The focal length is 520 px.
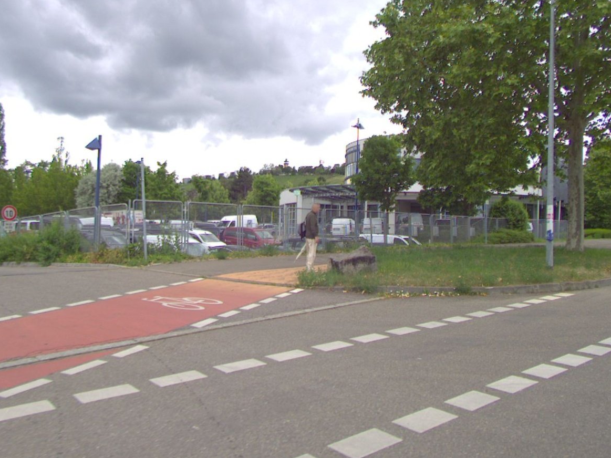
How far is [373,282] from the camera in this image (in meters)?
10.7

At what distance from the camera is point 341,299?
31.5 ft

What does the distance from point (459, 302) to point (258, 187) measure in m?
39.6

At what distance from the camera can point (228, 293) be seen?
944cm

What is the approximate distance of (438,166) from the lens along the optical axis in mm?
22059

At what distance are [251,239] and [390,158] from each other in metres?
23.8

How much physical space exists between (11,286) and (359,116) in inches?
1423

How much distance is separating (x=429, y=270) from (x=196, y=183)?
4606cm

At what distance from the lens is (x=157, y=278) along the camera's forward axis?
11.0 metres

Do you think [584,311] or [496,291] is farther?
[496,291]

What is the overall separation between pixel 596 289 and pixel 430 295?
3.96 metres

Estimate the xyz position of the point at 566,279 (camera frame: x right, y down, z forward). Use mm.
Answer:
(5539, 1028, 11948)

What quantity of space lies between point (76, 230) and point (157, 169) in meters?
43.5

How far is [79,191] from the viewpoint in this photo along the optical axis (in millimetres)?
61650

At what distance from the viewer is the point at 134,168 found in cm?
6251

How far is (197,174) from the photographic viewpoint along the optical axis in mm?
54894

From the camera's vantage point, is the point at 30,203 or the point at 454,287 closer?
the point at 454,287

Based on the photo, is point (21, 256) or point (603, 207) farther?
point (603, 207)

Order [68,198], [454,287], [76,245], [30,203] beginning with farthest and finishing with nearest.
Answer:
[30,203], [68,198], [76,245], [454,287]

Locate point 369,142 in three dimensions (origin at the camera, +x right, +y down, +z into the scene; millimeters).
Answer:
(4791, -6337, 40405)

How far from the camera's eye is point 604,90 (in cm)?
1561

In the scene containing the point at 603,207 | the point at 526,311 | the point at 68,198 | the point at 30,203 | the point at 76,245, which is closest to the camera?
the point at 526,311

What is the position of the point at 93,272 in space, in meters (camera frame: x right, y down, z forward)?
(-5.03, 0.99, 11.90)
